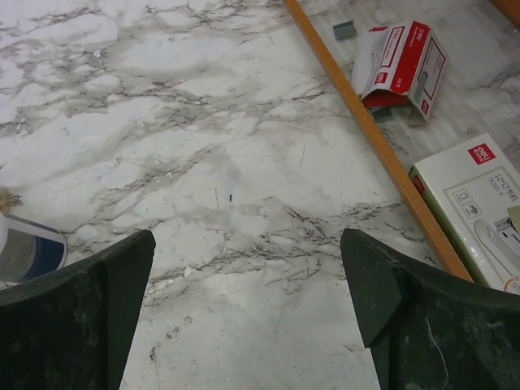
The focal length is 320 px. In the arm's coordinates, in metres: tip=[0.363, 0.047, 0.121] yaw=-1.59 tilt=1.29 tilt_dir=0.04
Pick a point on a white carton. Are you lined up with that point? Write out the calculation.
White carton: pixel (471, 204)
Spot straight below the gripper: (275, 273)
Gap right in the image ≈ 0.133 m
Gap up in the image ≈ 0.033 m
Image right, in the arm's axes = (cos(yaw), sin(yaw)) = (cos(-1.59), sin(-1.59)) = (-0.019, -1.000)
Image up, in the arm's axes = (-sin(yaw), cos(yaw)) = (1.000, -0.019)
Move = gap right × image right + gap up × image up = 0.133 × (-0.019, -1.000) + 0.033 × (1.000, -0.019) = (0.030, -0.134) m
Goal = tip + move = (0.363, 0.047) + (0.030, -0.134) = (0.393, -0.087) m
Length of the move = √(0.030² + (-0.134)²) = 0.137 m
Lined up (within 0.02 m)? 0.137 ≥ 0.02, so no
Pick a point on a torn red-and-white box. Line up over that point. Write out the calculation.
Torn red-and-white box: pixel (402, 61)
Spot straight below the gripper: (275, 273)
Gap right in the image ≈ 0.109 m
Gap up in the image ≈ 0.148 m
Image right, in the arm's axes = (cos(yaw), sin(yaw)) = (cos(-1.59), sin(-1.59)) = (-0.019, -1.000)
Image up, in the arm's axes = (-sin(yaw), cos(yaw)) = (1.000, -0.019)
Move = gap right × image right + gap up × image up = 0.109 × (-0.019, -1.000) + 0.148 × (1.000, -0.019) = (0.146, -0.112) m
Goal = tip + move = (0.363, 0.047) + (0.146, -0.112) = (0.509, -0.065) m
Length of the move = √(0.146² + (-0.112)²) = 0.184 m
Lined up to begin with (within 0.02 m)? 0.184 ≥ 0.02, so no
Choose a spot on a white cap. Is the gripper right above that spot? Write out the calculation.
White cap: pixel (4, 233)
Spot straight below the gripper: (275, 273)
Gap right in the image ≈ -0.184 m
Gap up in the image ≈ 0.023 m
Image right, in the arm's axes = (cos(yaw), sin(yaw)) = (cos(-1.59), sin(-1.59)) = (-0.019, -1.000)
Image up, in the arm's axes = (-sin(yaw), cos(yaw)) = (1.000, -0.019)
Move = gap right × image right + gap up × image up = -0.184 × (-0.019, -1.000) + 0.023 × (1.000, -0.019) = (0.026, 0.184) m
Goal = tip + move = (0.363, 0.047) + (0.026, 0.184) = (0.389, 0.231) m
Length of the move = √(0.026² + 0.184²) = 0.186 m
Lined up (within 0.02 m)? 0.186 ≥ 0.02, so no
